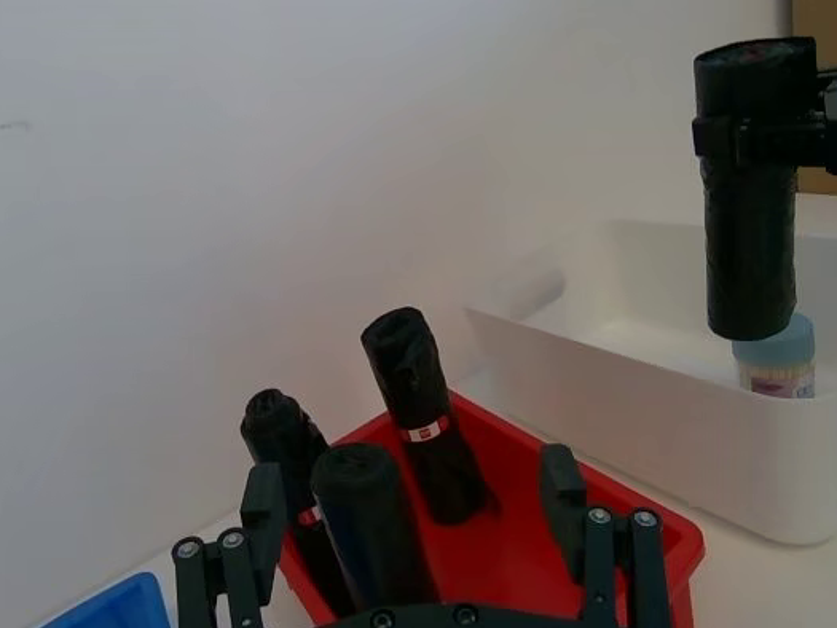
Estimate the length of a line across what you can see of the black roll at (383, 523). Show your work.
True span: about 3.9 cm
Edge pixels: (331, 540), (413, 514)
Span in pixels = sqrt((413 - 331)^2 + (540 - 514)^2) = 86 px
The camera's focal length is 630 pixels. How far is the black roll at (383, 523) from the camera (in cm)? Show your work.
Distance = focal length * true span / span in pixels = 630 * 3.9 / 86 = 28.6 cm
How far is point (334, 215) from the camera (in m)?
0.539
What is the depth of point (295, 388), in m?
0.550
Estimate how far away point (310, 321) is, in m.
0.545
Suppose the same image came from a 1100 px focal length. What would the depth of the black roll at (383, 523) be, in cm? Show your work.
Distance = focal length * true span / span in pixels = 1100 * 3.9 / 86 = 49.9 cm
